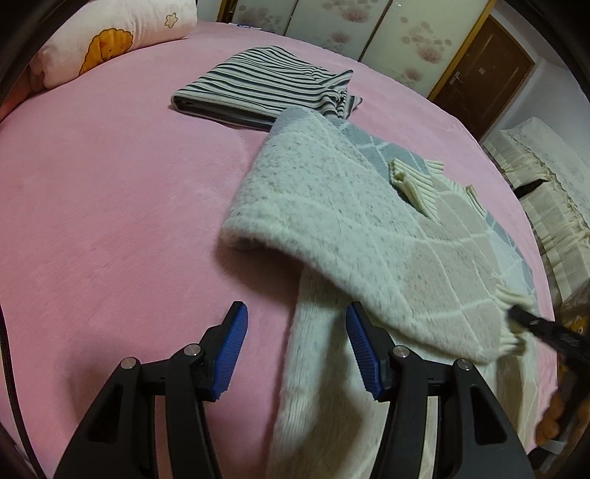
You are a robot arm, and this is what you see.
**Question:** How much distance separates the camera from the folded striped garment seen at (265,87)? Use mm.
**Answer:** 248 millimeters

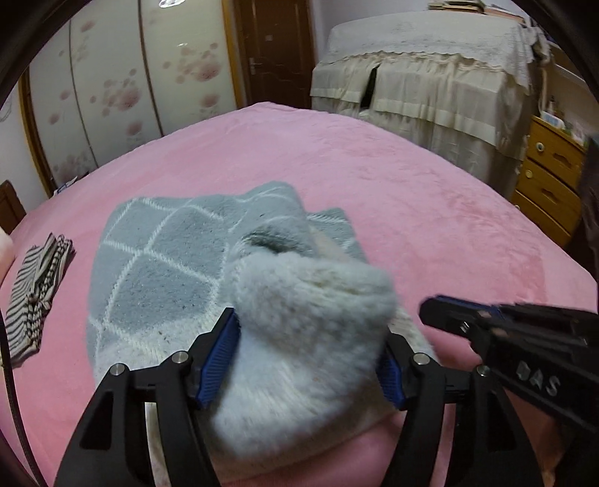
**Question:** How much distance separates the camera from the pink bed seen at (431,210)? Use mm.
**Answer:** 264 millimeters

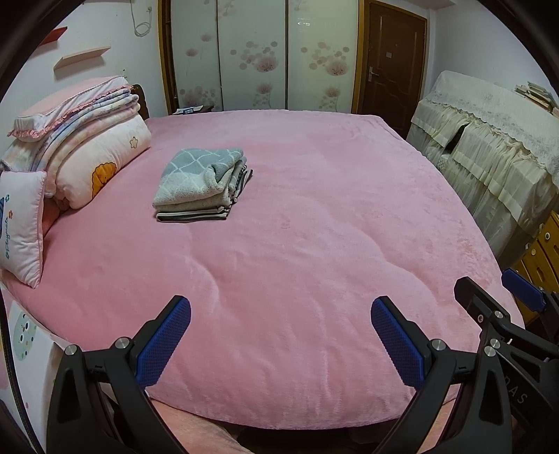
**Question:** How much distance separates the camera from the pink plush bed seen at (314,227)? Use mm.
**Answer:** 491 millimeters

